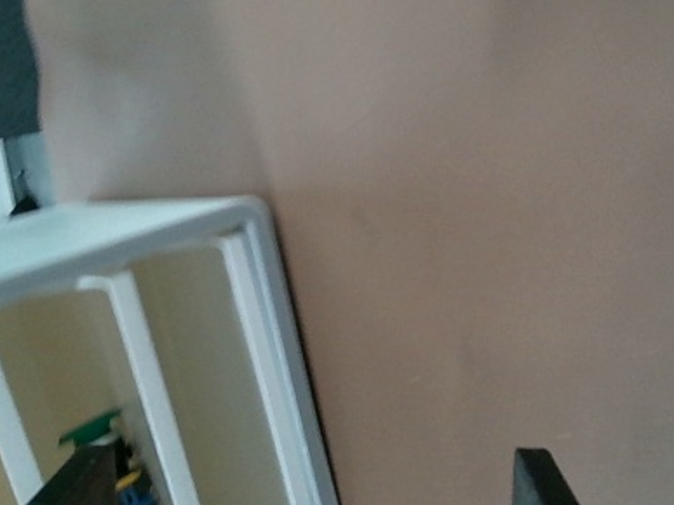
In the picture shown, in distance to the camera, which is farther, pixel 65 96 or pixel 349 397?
pixel 65 96

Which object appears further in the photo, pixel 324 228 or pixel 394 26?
pixel 324 228

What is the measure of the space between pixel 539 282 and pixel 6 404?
23.9cm

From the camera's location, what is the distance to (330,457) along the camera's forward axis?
412mm

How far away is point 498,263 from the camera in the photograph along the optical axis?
0.26 meters

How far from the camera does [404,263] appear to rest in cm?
30.1

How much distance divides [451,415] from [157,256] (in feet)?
0.54

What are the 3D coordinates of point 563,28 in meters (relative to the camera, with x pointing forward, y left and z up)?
(0.205, -0.071, 0.070)

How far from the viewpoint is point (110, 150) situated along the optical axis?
565 millimetres

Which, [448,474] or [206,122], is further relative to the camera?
[206,122]

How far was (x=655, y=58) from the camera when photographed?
0.18 m

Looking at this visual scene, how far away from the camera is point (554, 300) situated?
0.787 feet

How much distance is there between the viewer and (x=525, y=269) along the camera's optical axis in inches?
9.72

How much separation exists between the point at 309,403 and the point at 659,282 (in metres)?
0.24

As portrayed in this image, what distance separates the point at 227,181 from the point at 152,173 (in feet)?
0.38

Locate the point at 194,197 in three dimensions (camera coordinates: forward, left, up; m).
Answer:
(0.459, 0.096, 0.037)

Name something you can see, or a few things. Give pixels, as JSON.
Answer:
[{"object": "green button", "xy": [94, 422]}]

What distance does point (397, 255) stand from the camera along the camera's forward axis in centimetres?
30.4
